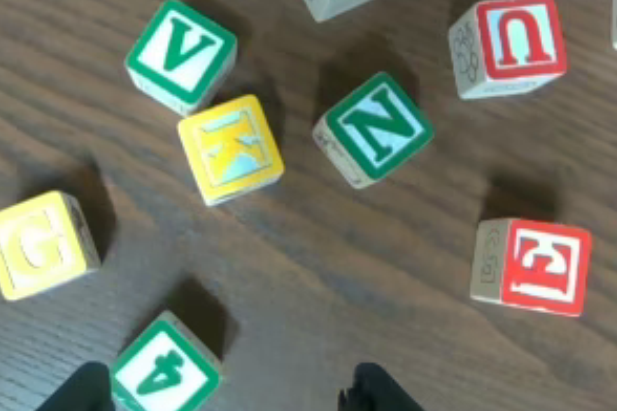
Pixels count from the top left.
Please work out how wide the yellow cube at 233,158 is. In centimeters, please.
3.0 centimeters

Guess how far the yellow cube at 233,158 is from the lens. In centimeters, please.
23.7 centimeters

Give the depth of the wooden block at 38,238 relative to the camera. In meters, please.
0.233 meters

